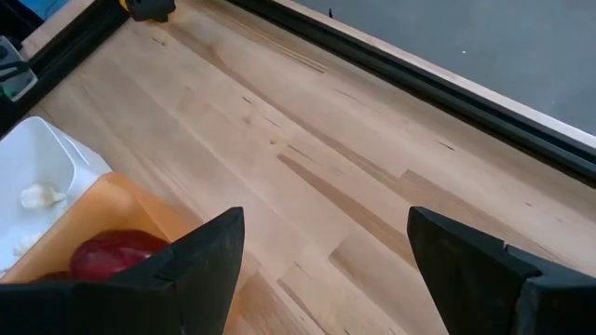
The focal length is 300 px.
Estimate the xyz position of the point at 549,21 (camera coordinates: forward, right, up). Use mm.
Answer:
(1242, 1012, 610)

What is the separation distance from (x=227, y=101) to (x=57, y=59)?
33.9 cm

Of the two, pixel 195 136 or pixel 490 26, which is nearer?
pixel 195 136

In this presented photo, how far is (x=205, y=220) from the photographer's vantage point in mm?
322

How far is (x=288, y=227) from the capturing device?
29.5 centimetres

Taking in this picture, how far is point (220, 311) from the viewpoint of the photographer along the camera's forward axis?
82 mm

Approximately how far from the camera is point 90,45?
49.4 cm

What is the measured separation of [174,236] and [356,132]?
0.674ft

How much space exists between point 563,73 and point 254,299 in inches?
56.42

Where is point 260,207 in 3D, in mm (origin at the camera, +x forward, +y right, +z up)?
(311, -46, -40)

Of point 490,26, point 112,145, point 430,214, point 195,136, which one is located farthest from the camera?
point 490,26

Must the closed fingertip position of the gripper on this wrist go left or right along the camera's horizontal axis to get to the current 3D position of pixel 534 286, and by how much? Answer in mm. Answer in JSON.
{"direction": "right", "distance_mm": 32}

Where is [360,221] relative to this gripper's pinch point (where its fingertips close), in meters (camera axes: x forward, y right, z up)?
(0.170, 0.041, -0.030)

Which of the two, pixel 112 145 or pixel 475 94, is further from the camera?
pixel 112 145

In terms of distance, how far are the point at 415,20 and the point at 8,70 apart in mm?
1473

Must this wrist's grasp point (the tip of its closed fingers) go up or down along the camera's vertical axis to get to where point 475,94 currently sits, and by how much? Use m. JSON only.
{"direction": "up", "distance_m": 0.088}

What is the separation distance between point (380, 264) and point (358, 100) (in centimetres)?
17.3

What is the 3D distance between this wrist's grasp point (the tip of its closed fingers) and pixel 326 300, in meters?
0.180

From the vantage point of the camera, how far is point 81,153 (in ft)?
1.096

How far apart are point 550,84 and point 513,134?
3.910 feet

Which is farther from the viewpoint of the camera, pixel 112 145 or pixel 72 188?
pixel 112 145

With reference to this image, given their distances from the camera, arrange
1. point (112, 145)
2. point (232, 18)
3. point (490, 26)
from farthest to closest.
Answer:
1. point (490, 26)
2. point (232, 18)
3. point (112, 145)

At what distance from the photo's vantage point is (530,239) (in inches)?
9.41

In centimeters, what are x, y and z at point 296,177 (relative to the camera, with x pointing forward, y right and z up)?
(31.4, -0.9, -0.9)

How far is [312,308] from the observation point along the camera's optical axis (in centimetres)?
26.1

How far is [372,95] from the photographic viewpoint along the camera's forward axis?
328 mm

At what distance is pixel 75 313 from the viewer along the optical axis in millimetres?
36
